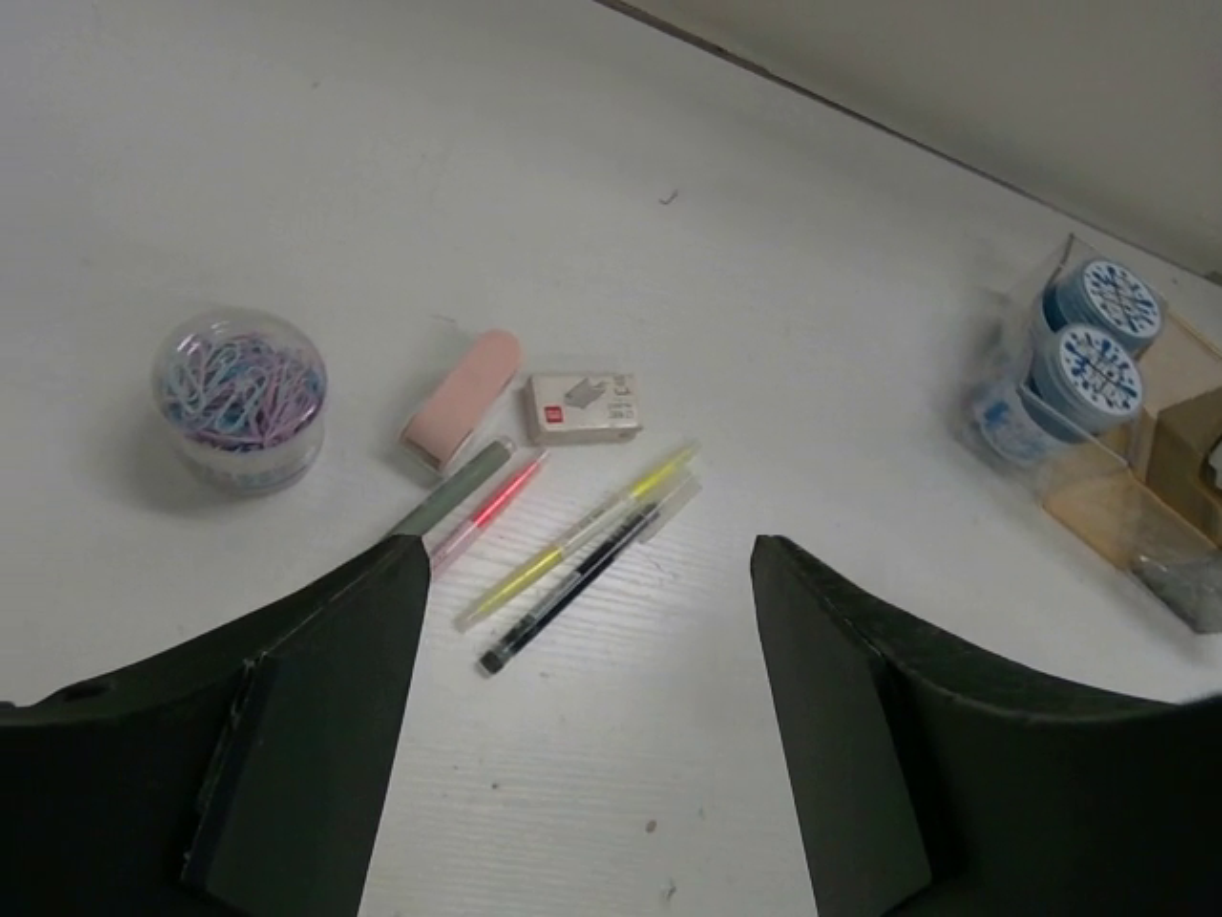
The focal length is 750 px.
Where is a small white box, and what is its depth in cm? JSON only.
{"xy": [575, 409], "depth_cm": 36.0}
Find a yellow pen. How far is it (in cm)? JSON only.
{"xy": [621, 501], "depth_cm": 36.4}
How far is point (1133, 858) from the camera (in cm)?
4.5
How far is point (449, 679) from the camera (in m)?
0.309
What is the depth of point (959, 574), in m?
0.433
